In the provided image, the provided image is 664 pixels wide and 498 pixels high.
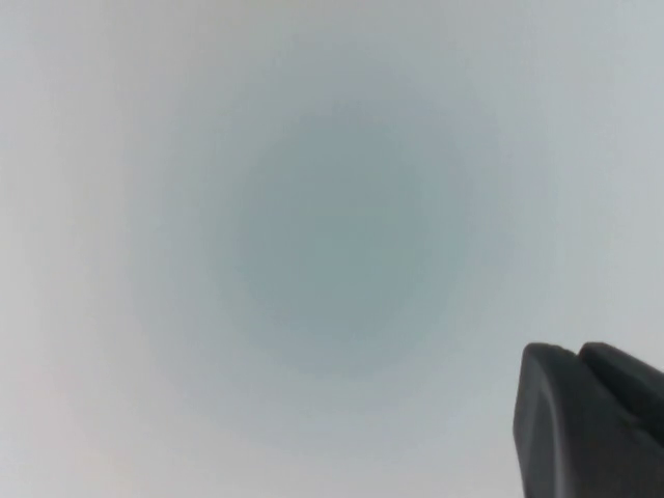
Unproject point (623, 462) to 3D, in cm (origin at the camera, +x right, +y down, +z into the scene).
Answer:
(2.5, 1.8, 5.4)

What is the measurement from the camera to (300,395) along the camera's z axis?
0.347 m

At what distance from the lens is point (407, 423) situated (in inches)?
13.75

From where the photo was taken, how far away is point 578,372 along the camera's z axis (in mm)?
91

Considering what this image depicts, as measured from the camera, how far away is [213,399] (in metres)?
0.348

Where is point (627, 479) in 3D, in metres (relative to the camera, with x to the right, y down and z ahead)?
(0.022, 0.017, 0.047)

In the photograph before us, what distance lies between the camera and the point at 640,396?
0.276ft

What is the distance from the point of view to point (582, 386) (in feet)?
0.281

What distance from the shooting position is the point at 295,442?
13.87 inches

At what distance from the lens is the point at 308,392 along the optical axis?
34.7 centimetres

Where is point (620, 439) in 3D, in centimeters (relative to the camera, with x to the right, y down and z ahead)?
(3.0, 1.9, 6.5)

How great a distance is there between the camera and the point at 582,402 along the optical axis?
8.0 centimetres
